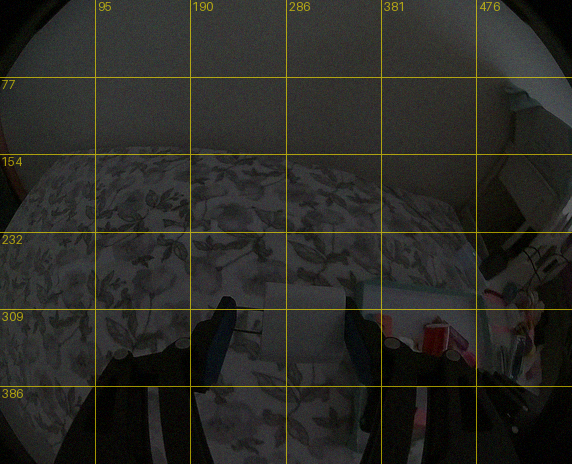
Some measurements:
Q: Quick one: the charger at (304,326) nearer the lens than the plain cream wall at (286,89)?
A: Yes
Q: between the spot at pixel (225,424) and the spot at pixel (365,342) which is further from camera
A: The spot at pixel (225,424)
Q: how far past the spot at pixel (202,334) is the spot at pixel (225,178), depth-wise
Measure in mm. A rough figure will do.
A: 319 mm
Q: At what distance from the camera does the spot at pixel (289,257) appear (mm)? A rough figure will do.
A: 318 mm
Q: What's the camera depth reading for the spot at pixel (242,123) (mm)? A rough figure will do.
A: 430 mm
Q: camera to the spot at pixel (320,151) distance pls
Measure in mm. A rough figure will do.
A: 473 mm
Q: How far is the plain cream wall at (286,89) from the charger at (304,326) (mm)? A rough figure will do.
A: 449 mm
